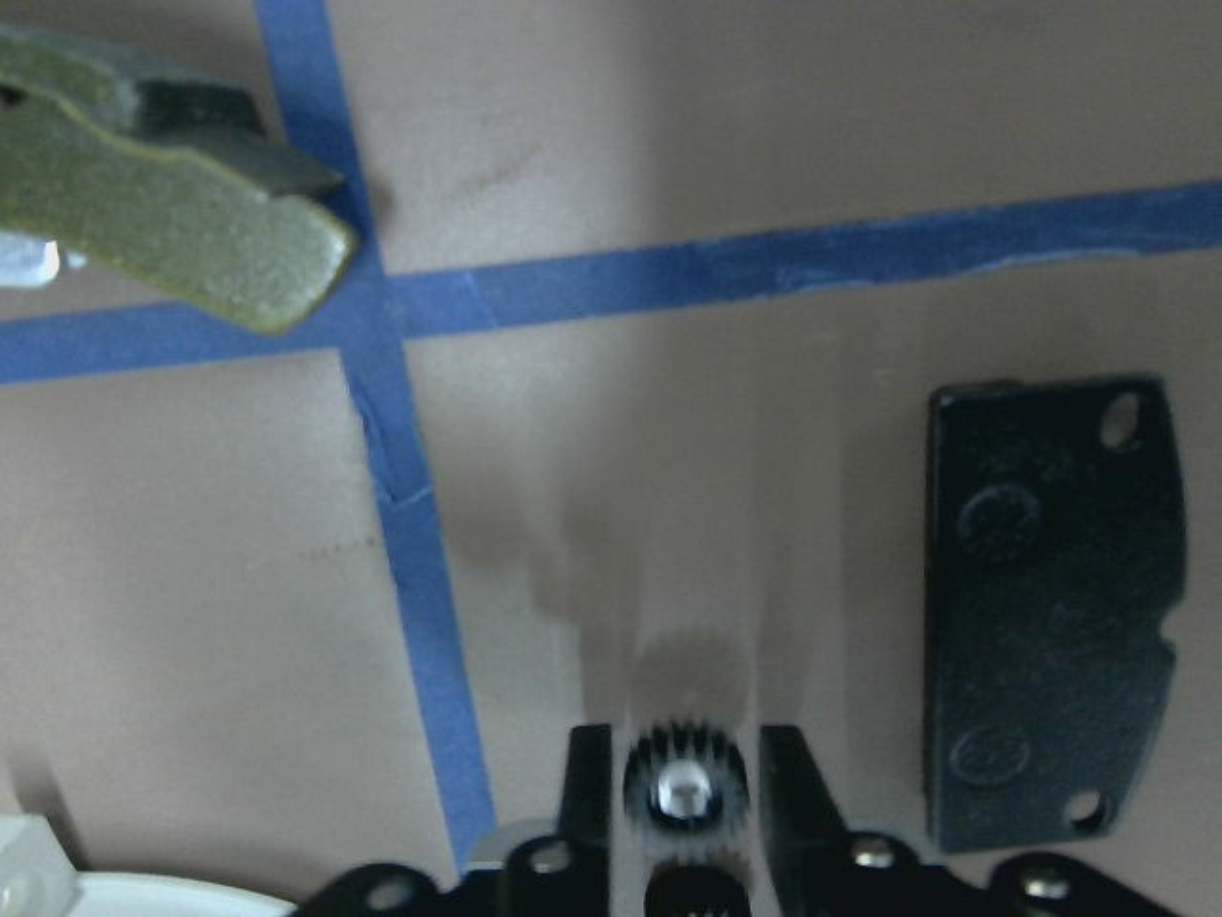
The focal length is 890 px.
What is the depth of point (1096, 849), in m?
0.178
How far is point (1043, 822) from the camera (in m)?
0.161
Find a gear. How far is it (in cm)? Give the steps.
Pixel: (684, 774)
Edges: (686, 725), (686, 856)
Size in pixels = 856 − 725 = 131 px
Actual size ≈ 2.4 cm
Depth = focal length × actual size / size in pixels = 890 × 2.4 / 131 = 16.3 cm
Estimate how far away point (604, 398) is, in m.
0.143
